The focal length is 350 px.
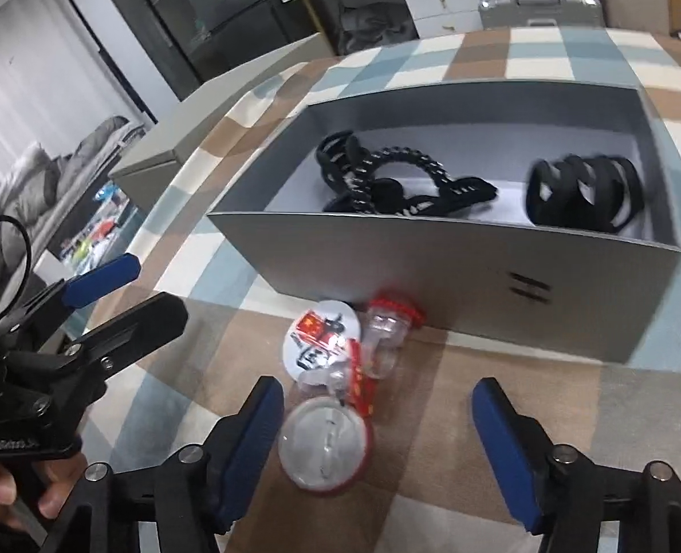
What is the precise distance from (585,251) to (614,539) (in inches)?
3.73

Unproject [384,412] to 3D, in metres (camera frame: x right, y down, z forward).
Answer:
(0.016, 0.053, 0.130)

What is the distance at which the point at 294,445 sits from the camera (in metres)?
0.135

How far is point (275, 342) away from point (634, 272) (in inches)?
6.27

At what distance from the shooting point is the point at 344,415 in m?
0.133

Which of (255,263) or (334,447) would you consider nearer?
(334,447)

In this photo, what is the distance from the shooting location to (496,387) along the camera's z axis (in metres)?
0.099

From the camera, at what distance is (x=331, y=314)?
0.535 feet

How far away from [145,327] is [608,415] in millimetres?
169

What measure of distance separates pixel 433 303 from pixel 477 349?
2.7cm

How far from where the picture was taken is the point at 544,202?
10.7 centimetres

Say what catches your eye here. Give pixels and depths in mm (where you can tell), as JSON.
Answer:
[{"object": "grey open box", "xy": [428, 254], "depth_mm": 105}, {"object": "beaded bracelet", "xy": [399, 181]}]

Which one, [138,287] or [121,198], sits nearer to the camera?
[138,287]

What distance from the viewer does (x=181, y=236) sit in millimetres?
316

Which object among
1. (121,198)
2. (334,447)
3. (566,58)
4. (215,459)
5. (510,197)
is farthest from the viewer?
(121,198)

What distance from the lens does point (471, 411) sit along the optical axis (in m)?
0.115

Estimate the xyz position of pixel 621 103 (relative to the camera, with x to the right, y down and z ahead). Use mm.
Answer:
(117, -77, 101)

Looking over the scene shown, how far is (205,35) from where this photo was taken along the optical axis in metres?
1.822
